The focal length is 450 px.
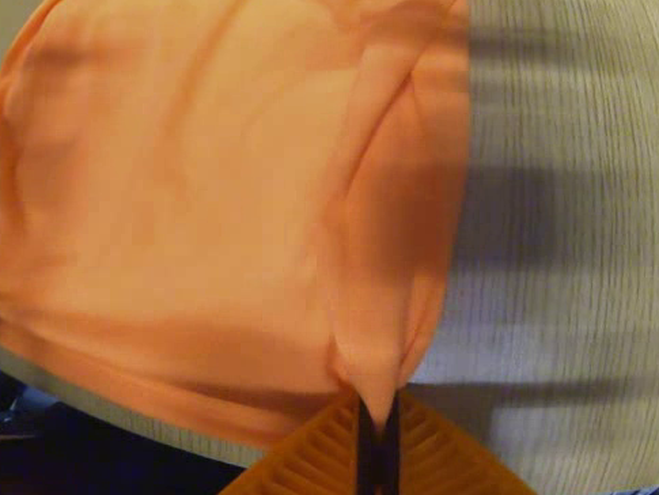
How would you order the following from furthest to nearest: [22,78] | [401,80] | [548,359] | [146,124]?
[22,78]
[146,124]
[401,80]
[548,359]

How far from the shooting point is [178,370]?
0.159 metres

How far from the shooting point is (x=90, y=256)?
0.173 metres

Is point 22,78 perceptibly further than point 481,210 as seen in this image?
Yes

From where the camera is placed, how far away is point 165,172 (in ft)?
0.554

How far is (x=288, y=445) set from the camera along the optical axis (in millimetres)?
113

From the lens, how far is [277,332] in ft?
0.487

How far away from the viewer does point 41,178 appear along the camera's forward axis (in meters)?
0.187

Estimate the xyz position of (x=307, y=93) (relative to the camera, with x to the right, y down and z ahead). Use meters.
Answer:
(-0.009, -0.068, 0.160)

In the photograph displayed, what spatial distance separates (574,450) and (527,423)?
0.023 meters

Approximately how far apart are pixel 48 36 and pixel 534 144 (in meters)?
0.283

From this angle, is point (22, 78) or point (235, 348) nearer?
point (235, 348)

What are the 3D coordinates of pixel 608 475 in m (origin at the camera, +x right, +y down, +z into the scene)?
(0.097, 0.097, 0.114)

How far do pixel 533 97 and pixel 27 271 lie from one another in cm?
24.5

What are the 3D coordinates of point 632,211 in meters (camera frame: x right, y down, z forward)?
(0.107, -0.013, 0.127)

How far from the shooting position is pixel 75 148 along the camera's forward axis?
0.184 m

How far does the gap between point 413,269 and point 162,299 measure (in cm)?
9.6

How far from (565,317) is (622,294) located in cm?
2.3

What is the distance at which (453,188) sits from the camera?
143 millimetres

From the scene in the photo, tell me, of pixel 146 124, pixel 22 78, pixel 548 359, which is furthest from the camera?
pixel 22 78

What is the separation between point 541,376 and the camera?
0.418 feet

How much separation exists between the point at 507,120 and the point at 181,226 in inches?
5.21

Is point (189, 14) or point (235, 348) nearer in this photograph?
point (235, 348)
